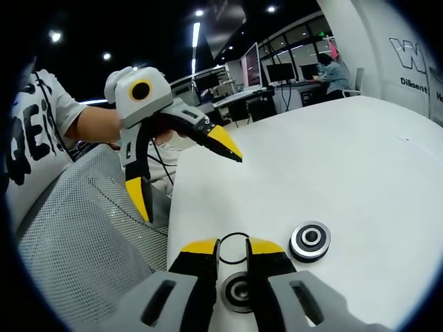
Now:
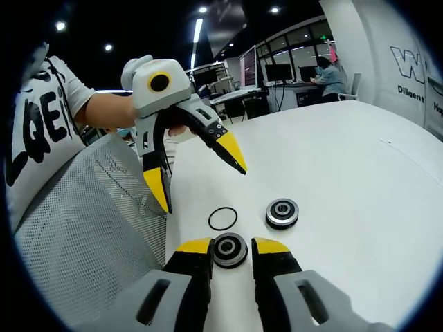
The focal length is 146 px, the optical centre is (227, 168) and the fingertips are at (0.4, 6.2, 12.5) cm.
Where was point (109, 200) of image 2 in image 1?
[103, 219]
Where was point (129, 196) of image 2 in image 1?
[125, 214]
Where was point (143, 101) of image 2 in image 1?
[127, 111]
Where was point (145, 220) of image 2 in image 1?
[145, 238]
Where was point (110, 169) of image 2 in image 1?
[102, 185]
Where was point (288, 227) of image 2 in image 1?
[317, 259]
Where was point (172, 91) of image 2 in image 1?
[154, 98]
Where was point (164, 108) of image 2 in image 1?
[148, 116]
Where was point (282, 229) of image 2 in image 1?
[309, 261]
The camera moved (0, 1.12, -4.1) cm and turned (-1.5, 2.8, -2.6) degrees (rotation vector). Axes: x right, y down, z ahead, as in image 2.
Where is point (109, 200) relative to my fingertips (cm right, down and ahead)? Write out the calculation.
Match in image 1: (103, 219)
Lens distortion: too large to triangulate
Depth by eye ≈ 18.1 cm
Right of the camera ≈ -19.8 cm
Down from the camera ≈ 5.2 cm
Offset = (right, down, depth) - fingertips = (-19.8, 5.2, 18.1) - (0.4, 6.2, 12.5) = (-20.2, -1.0, 5.6) cm
Between the fingers? no
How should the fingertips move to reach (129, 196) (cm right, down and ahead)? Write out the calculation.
Match in image 1: (125, 214)
Lens distortion: too large to triangulate
Depth by eye ≈ 21.9 cm
Right of the camera ≈ -18.0 cm
Down from the camera ≈ 5.1 cm
Offset = (right, down, depth) - fingertips = (-18.0, 5.1, 21.9) - (0.4, 6.2, 12.5) = (-18.4, -1.1, 9.4) cm
Between the fingers? no
